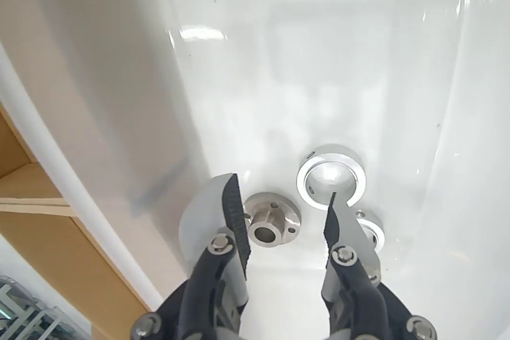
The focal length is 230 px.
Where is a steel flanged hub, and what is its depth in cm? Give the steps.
Pixel: (271, 226)
Edges: (269, 192), (277, 245)
Apparent size = √((277 - 269)² + (245 - 192)²) = 54 px
Physical size ≈ 4.6 cm
Depth = focal length · physical size / apparent size = 230 · 4.6 / 54 = 19.6 cm
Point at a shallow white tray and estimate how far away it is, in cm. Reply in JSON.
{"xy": [320, 62], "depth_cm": 13.5}
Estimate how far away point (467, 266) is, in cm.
20.6
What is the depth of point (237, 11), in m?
0.13
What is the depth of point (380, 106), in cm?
14.3
